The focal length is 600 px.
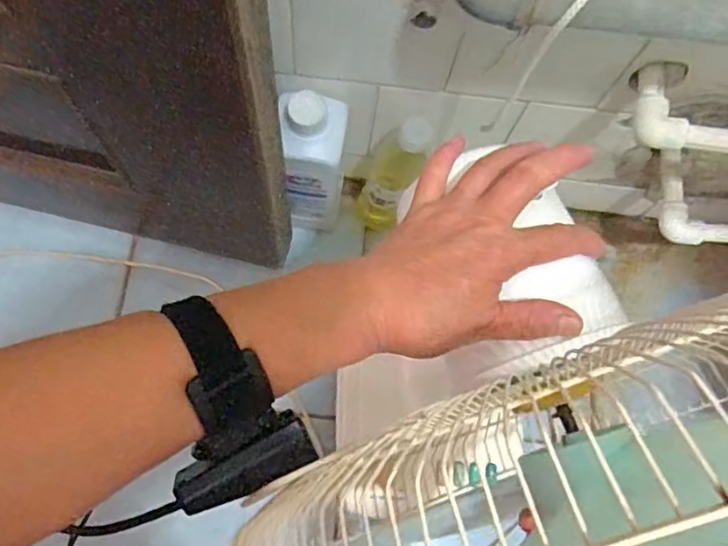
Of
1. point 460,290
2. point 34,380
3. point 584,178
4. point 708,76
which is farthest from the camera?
point 584,178

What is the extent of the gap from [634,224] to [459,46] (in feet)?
1.32

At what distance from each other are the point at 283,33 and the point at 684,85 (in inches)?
14.31

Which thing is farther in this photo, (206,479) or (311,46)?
(311,46)

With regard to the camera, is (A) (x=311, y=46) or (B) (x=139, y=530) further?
(B) (x=139, y=530)

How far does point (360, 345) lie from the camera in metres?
0.30

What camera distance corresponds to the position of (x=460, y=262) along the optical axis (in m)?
0.32

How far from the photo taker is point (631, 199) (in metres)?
0.78

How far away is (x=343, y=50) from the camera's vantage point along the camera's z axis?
56.5 cm

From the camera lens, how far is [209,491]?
0.915 feet

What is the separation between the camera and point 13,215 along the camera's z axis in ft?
2.34

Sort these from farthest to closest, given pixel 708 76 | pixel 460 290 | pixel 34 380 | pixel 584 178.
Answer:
pixel 584 178
pixel 708 76
pixel 460 290
pixel 34 380

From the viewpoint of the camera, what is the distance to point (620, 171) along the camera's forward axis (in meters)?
0.73

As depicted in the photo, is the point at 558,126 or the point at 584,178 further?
the point at 584,178

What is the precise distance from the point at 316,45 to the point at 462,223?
1.017 feet

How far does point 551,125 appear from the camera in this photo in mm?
636

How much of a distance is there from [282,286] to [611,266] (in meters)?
0.63

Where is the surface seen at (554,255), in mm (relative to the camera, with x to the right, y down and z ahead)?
(106, -10, 341)

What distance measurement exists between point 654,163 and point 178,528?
2.276ft

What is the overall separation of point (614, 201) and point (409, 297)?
1.847 ft

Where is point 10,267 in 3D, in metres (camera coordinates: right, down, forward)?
(-0.441, -0.007, 0.715)

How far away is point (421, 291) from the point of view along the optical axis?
1.007 feet

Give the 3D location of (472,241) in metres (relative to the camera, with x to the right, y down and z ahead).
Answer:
(0.058, -0.017, 0.325)
